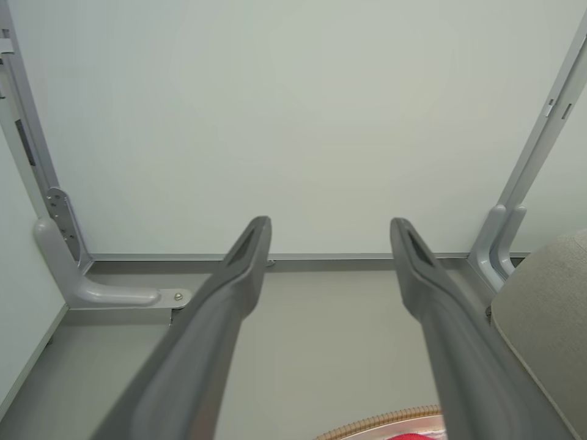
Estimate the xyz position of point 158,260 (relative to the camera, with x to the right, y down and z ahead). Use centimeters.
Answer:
(-32.1, 9.6, 73.6)

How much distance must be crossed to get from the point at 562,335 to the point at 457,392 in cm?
54.6

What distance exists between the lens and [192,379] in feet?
0.206

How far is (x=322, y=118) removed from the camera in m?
0.583

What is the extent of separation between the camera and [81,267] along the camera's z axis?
697mm

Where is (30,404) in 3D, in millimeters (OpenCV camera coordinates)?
(-457, 319, 512)

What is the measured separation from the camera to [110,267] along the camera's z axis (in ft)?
2.550

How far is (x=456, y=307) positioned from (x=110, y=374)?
2.245 feet

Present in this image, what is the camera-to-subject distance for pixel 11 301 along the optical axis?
45.1 centimetres

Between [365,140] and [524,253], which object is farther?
[524,253]

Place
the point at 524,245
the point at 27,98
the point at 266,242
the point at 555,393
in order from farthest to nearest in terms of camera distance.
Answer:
the point at 524,245
the point at 27,98
the point at 555,393
the point at 266,242

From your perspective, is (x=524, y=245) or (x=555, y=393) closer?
(x=555, y=393)

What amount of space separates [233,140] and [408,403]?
0.615 m

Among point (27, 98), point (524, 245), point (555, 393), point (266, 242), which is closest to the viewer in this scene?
point (266, 242)

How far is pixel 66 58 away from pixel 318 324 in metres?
0.687

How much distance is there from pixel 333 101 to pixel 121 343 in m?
0.647

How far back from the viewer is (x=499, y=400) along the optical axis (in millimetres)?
52

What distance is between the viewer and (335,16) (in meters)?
0.492

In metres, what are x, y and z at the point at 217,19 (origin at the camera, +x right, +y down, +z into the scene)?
(-0.119, -0.318, 0.487)

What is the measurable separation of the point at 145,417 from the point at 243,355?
616mm

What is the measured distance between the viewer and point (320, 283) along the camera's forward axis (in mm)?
799

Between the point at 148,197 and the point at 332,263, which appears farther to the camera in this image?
the point at 332,263

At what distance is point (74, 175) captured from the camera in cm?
60.9
